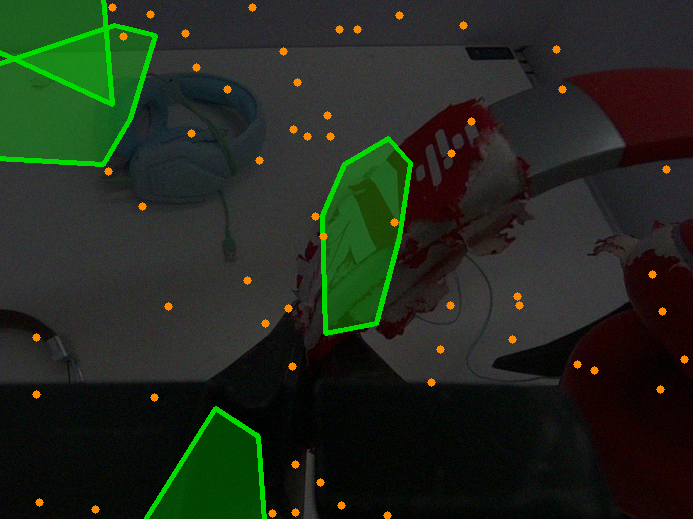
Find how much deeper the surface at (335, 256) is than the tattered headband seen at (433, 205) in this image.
21 mm
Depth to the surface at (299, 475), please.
96 mm
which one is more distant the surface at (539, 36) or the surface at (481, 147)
the surface at (539, 36)
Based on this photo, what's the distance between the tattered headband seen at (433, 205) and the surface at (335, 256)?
28 mm
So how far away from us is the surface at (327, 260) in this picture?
96 mm
